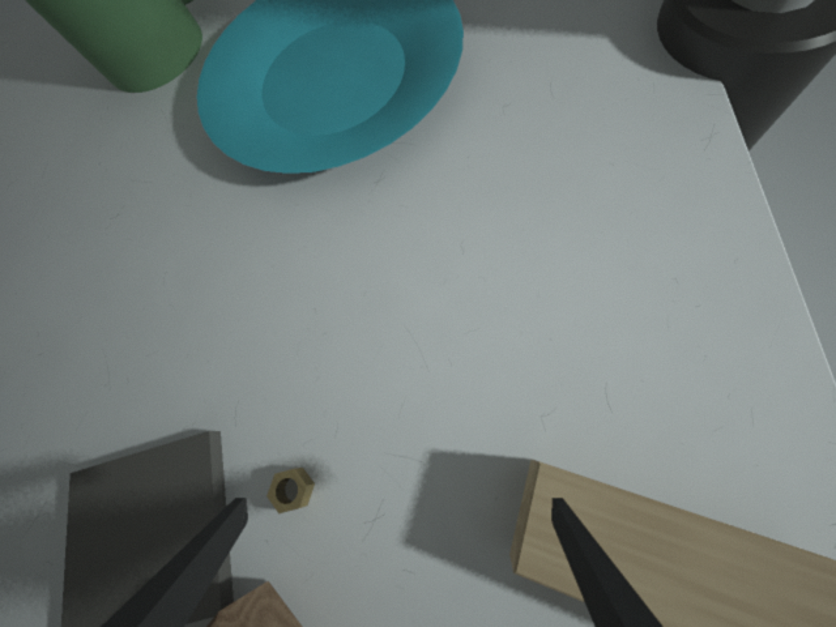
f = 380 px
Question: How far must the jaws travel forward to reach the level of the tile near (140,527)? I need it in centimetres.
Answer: 4.9

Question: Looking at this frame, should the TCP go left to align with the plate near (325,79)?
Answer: Yes.

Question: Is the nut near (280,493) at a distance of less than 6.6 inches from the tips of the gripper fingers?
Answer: Yes.

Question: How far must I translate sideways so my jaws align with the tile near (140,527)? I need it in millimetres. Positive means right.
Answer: -118

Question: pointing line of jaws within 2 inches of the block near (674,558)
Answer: No.

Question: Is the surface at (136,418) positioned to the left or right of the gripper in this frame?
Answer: left

